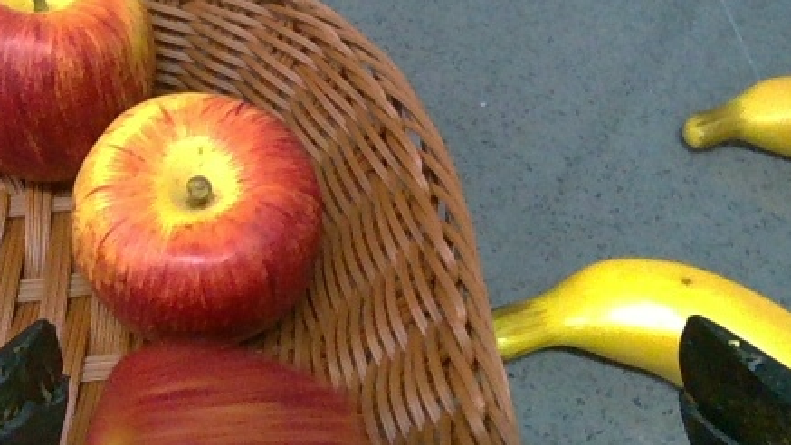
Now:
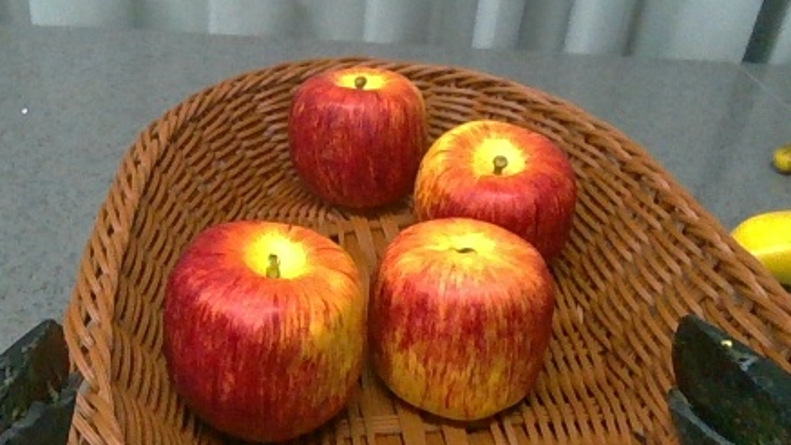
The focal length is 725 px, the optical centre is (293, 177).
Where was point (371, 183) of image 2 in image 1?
[38, 161]
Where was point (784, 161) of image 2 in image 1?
[696, 136]
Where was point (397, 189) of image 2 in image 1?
hidden
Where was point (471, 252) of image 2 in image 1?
hidden
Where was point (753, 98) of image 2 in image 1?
[699, 12]
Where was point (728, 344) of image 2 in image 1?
on the gripper
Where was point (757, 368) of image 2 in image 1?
on the gripper
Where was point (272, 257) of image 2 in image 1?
out of view
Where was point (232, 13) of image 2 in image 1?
out of view
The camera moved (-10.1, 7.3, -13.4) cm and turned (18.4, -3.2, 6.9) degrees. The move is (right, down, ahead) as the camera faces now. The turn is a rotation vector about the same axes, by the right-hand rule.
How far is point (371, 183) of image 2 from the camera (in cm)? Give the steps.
Match in image 1: (38, 161)
Lens distortion: small
Without the rotation = (38, 161) rotated by (-18.4, 3.2, -6.9) degrees = (85, 428)
Shift in x = 85 - 371 = -286 px
Pixels from centre = 85 - 293 = -208 px
Depth = (focal length * move right - pixels from centre * move ahead) / shift = (725 * (-10.1) - (-208) * (-13.4)) / (-286) = (-7322.5 - 2787.2) / (-286) = -10109.7 / (-286) = 35.3 cm
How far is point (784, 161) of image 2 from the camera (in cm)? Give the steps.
Match in image 1: (696, 136)
Lens distortion: small
Without the rotation = (696, 136) rotated by (-18.4, 3.2, -6.9) degrees = (767, 321)
Shift in y = 321 - 161 = 160 px
Pixels from centre = 321 - 177 = 144 px
Depth = (focal length * move down - pixels from centre * move ahead) / shift = (725 * 7.3 - 144 * (-13.4)) / 160 = (5292.5 - (-1929.6)) / 160 = 7222.1 / 160 = 45.1 cm
